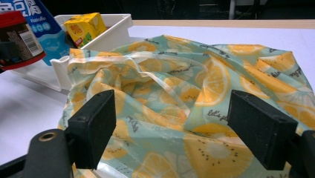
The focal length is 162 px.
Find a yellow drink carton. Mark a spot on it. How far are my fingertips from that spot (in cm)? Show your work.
Where the fingertips would meet: pixel (170, 98), depth ≈ 11.2 cm
Yellow drink carton: pixel (83, 25), depth ≈ 30.1 cm
Forward = object depth − fingertip depth = 30.1 − 11.2 = 18.9 cm
Right of the fingertips ≈ -14.7 cm
Down from the fingertips ≈ -12.5 cm
Total distance = √(forward² + right² + down²) = √(18.9² + (-14.7)² + (-12.5)²) = 27.0 cm
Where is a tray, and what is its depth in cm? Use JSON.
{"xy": [111, 29], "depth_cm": 32.2}
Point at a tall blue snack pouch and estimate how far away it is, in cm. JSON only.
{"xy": [36, 22], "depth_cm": 34.6}
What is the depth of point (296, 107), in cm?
12.1
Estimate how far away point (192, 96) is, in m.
0.198
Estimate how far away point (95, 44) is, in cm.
29.7
